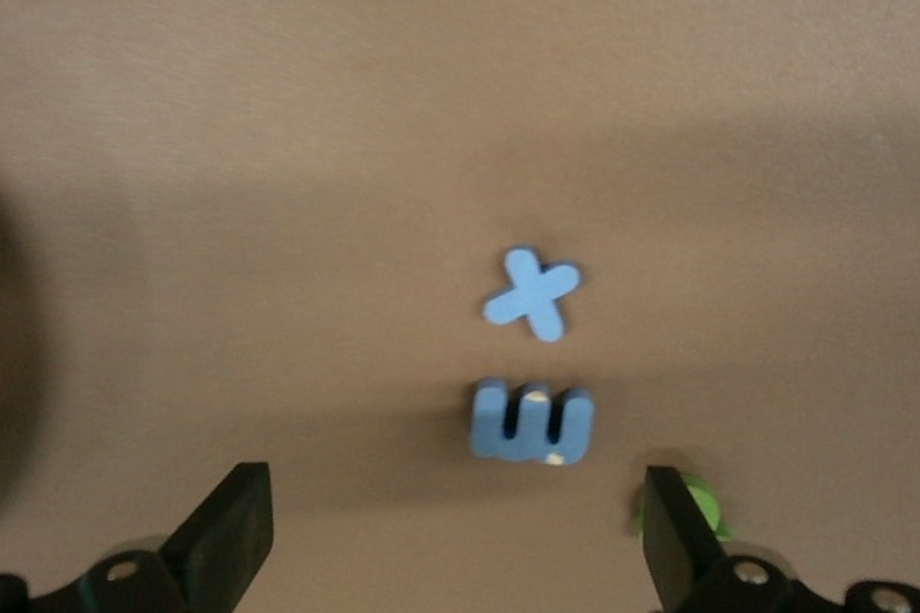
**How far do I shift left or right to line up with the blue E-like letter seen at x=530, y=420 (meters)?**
Right by 0.020 m.

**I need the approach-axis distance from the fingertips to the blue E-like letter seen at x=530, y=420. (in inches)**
About 1.2 in.

